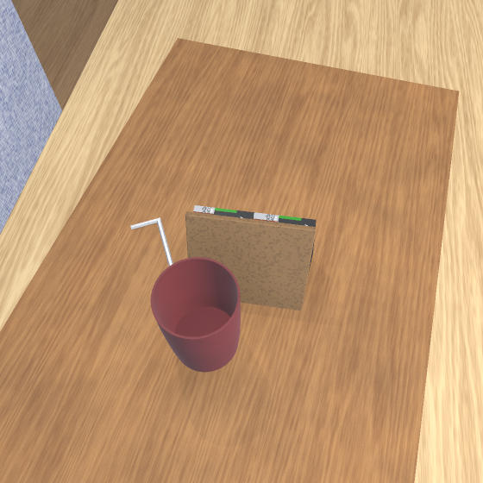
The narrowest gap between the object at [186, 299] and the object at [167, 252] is 2.4 cm.
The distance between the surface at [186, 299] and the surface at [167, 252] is 6.5 cm.
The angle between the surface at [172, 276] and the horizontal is 90°.
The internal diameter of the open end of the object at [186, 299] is 5.4 cm.
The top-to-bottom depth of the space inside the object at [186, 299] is 7.4 cm.
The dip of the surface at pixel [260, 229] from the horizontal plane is 71°.
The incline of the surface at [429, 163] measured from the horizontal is 0°.
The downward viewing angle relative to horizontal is 59°.
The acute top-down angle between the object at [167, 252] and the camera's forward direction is 16°.
